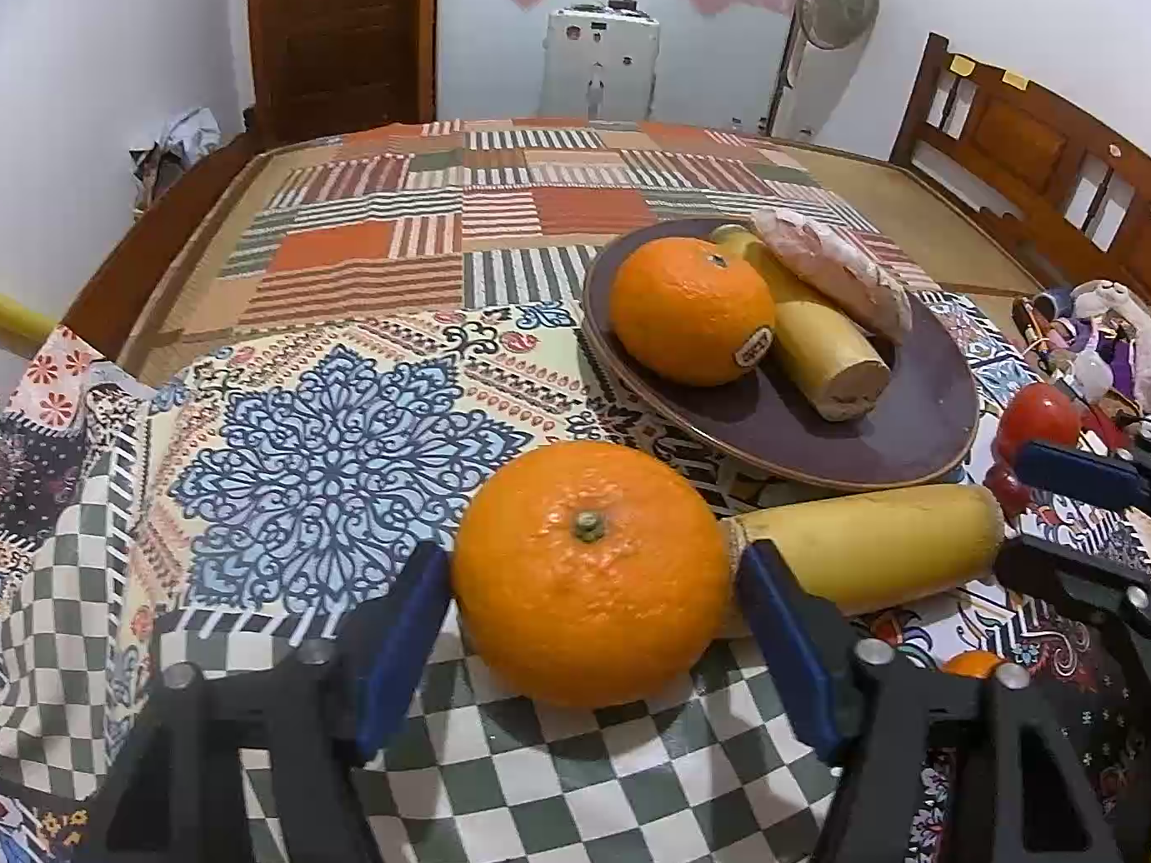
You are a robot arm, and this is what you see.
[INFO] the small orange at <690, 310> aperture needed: 6.1 cm
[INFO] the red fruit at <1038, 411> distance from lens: 17.9 cm
